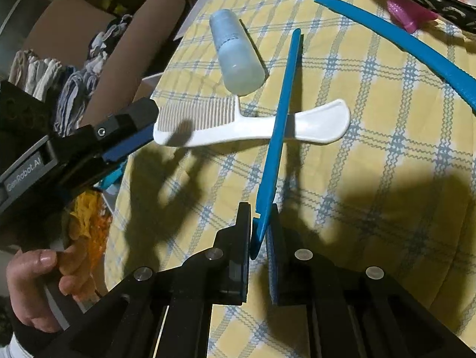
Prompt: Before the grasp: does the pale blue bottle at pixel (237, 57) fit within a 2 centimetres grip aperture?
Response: No

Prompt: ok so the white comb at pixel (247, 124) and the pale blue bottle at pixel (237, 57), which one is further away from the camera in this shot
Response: pale blue bottle

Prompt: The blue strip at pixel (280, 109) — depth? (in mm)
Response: 138

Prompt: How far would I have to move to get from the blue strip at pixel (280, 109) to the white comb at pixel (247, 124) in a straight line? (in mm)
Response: 28

